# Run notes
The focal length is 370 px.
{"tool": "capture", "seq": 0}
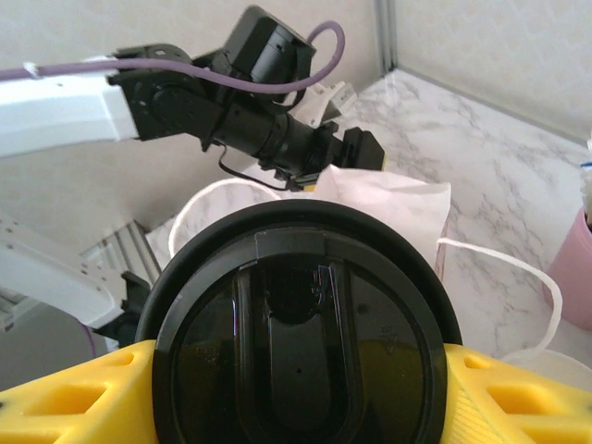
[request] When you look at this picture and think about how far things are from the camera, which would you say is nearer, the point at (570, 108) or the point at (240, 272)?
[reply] point at (240, 272)
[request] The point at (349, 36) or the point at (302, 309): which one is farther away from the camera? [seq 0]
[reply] point at (349, 36)
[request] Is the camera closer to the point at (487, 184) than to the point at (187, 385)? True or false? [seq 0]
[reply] False
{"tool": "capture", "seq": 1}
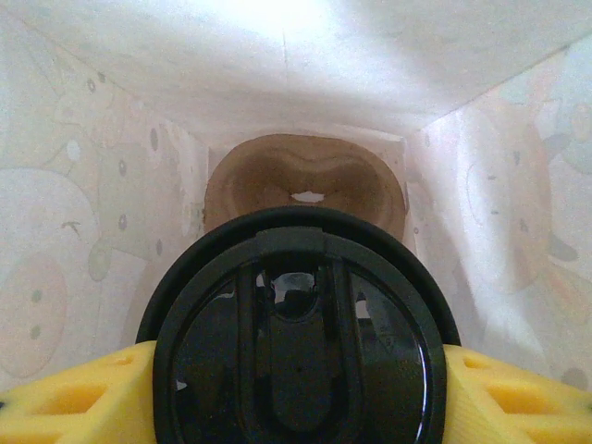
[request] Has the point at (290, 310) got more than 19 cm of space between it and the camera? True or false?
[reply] False
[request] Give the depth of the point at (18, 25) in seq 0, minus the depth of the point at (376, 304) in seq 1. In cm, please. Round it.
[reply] 42
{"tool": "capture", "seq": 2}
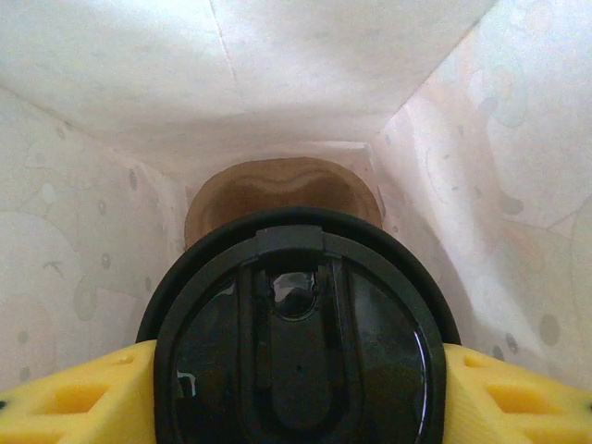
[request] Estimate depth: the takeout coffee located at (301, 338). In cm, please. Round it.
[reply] 9
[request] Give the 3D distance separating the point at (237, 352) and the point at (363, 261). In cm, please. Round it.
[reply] 4
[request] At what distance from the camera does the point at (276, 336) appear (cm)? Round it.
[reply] 9
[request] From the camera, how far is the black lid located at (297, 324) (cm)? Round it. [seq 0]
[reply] 9
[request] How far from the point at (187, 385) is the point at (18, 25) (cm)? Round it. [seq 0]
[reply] 64
